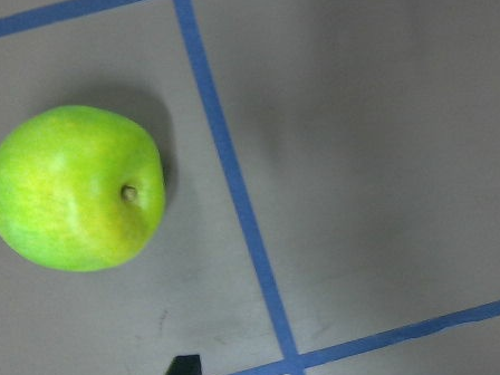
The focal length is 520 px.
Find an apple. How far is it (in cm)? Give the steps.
Pixel: (73, 186)
Edge pixels: (75, 105), (75, 271)
Apparent size = 271 - 105 = 166 px
True size ≈ 8.0 cm
Distance from the camera = focal length × true size / apparent size = 520 × 8.0 / 166 = 25.1 cm
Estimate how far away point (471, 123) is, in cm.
31.1
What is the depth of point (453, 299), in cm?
33.0
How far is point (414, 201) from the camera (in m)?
0.317
